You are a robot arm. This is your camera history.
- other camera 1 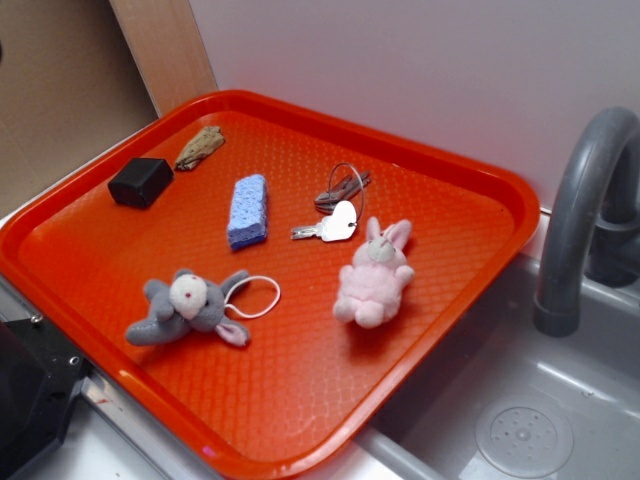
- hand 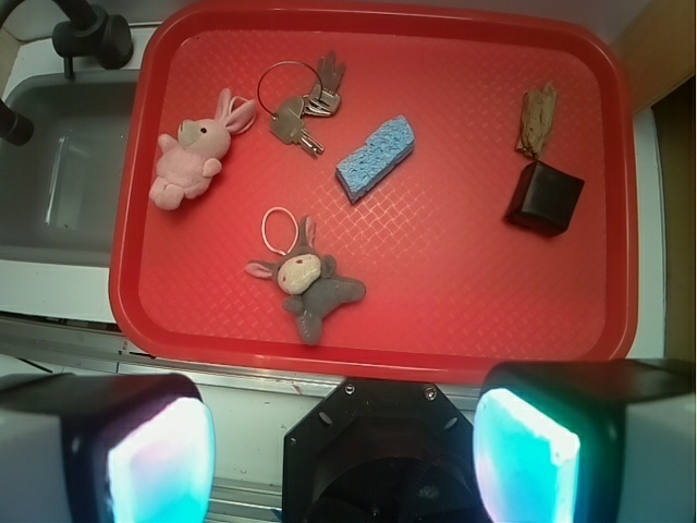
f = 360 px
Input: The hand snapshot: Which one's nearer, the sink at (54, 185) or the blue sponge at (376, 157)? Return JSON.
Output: {"result": "blue sponge"}
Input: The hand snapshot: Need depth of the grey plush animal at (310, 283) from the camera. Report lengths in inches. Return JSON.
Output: {"result_in": 10.2}
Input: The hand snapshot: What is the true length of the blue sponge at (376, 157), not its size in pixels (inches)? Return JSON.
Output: {"result_in": 2.8}
